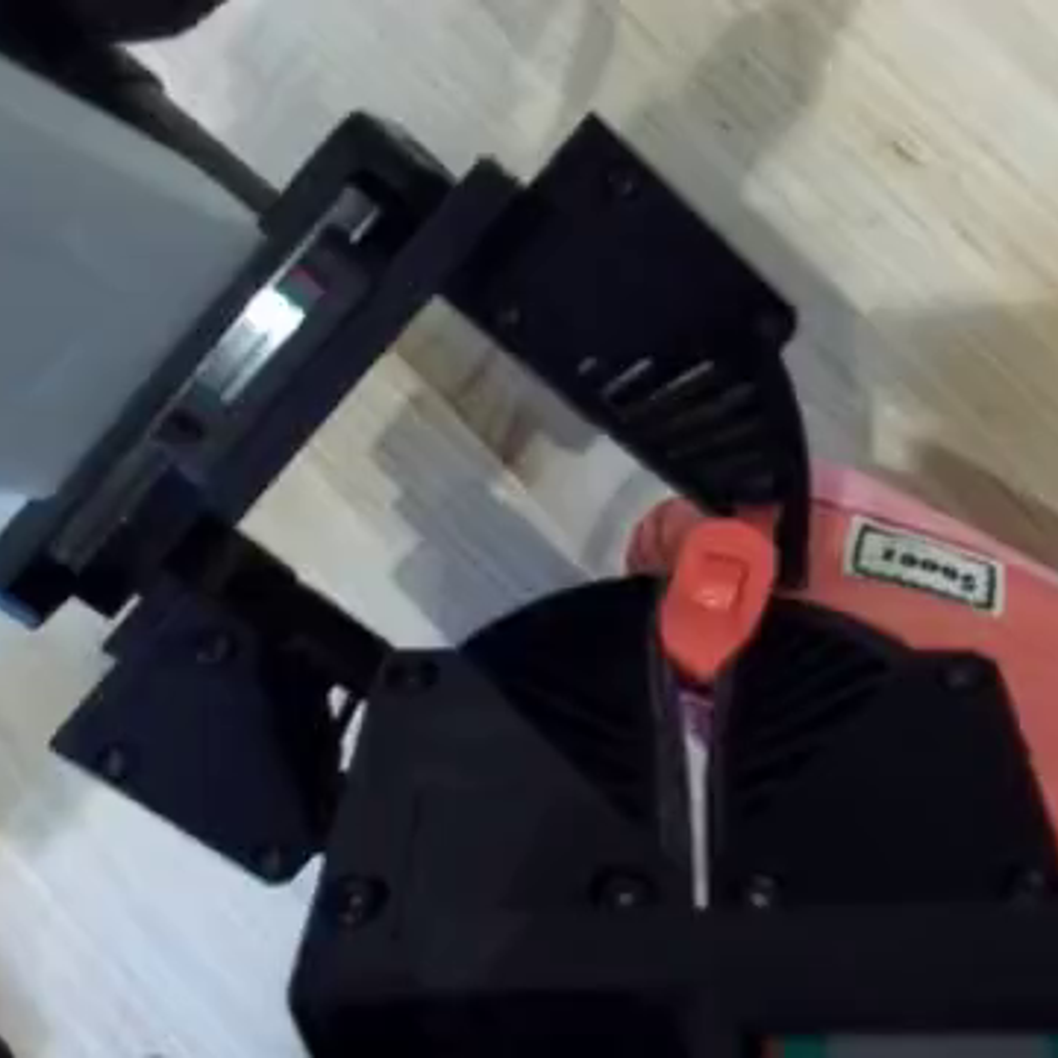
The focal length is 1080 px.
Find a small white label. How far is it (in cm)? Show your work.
Pixel: (891, 556)
Endpoints: (849, 543), (1002, 586)
Size in the image = √((1002 - 849)² + (586 - 543)²) = 159 px
Actual size ≈ 3.4 cm
Distance from the camera = focal length · actual size / size in the image = 1080 · 3.4 / 159 = 23.1 cm
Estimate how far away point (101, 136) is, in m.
0.13
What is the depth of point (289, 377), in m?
0.17
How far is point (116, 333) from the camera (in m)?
0.15
